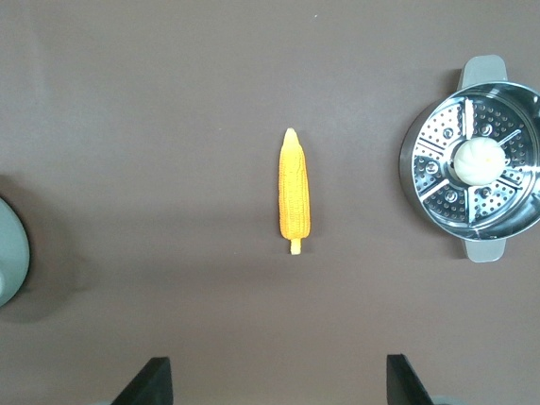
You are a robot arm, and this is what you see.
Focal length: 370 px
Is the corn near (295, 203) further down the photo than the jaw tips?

No.

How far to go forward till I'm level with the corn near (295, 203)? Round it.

43 cm.

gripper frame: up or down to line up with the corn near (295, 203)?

Up.

